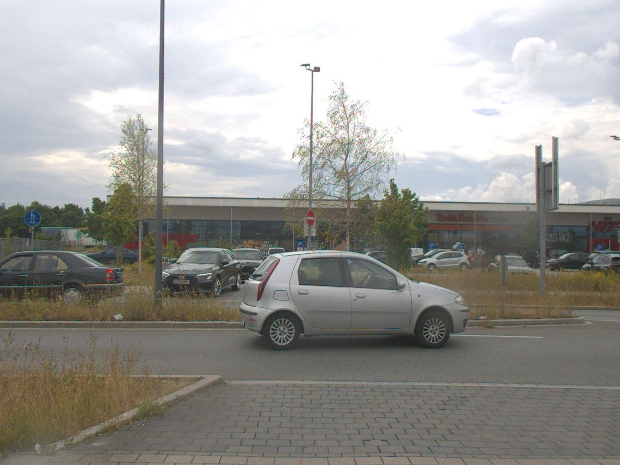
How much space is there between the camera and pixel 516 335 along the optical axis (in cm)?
1209

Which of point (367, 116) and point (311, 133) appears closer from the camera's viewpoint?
point (367, 116)

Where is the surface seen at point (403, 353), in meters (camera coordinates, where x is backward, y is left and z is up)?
(-10.06, -1.40, -1.72)

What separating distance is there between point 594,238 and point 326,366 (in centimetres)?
7488

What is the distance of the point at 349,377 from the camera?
27.8 feet

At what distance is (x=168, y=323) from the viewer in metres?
12.5

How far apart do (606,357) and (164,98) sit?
9541mm

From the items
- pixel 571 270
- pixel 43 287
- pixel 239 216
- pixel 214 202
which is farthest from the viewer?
pixel 239 216

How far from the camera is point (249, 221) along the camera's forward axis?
72.6 metres

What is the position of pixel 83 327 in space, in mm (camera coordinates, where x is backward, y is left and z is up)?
(-12362, 4200, -1680)

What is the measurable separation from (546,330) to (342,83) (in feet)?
57.7

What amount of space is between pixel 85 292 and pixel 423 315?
9306 mm

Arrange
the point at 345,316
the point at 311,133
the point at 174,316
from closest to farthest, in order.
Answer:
the point at 345,316
the point at 174,316
the point at 311,133

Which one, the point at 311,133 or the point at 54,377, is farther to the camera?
the point at 311,133

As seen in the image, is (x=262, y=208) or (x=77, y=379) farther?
(x=262, y=208)

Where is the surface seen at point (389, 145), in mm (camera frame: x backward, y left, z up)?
(-27622, -3284, 3426)

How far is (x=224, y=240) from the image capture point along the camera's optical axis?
72.3m

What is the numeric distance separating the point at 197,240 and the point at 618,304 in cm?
5657

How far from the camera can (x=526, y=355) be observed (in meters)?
10.1

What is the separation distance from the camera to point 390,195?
33142mm

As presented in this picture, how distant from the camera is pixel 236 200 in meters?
68.0

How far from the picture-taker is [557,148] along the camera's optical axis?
20067 mm

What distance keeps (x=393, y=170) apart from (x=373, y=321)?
18.5m
